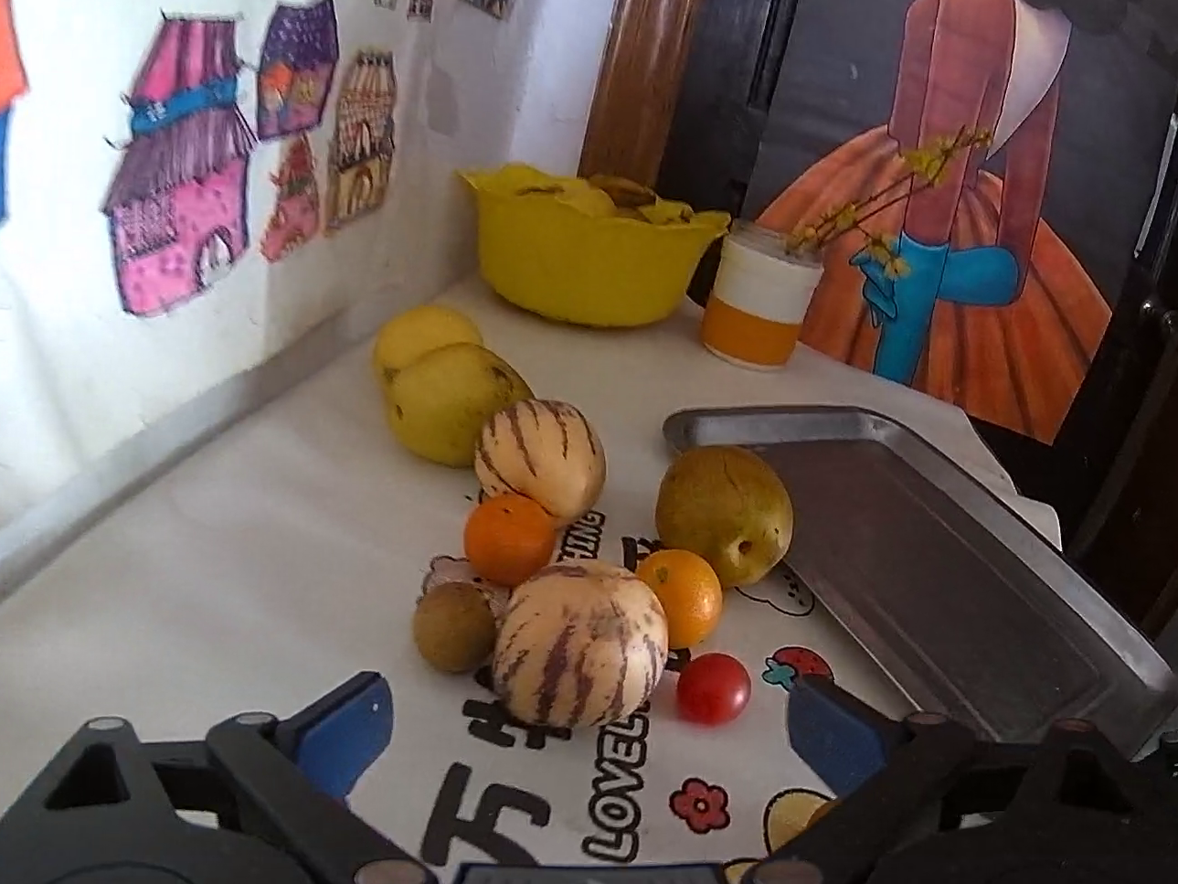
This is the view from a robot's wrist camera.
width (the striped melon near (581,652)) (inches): 1.8
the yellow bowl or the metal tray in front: metal tray
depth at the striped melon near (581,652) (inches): 6.7
